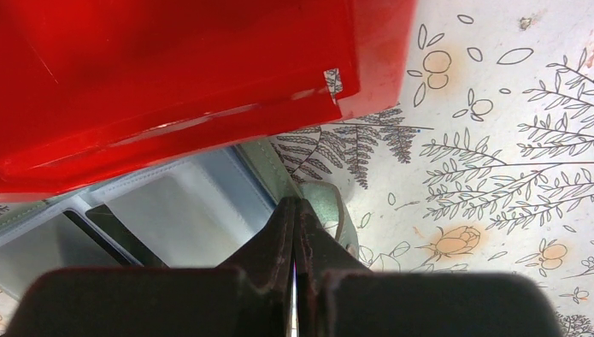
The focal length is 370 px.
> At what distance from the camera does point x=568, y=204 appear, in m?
Close to 0.149 m.
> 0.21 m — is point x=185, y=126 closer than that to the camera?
Yep.
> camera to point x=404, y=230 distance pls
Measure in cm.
16.1 cm from the camera.
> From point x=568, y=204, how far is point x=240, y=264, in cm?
My estimate is 14.0 cm.
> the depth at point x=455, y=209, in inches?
Roughly 6.0 in from the viewpoint.
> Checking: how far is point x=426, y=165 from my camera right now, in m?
Close to 0.142 m.
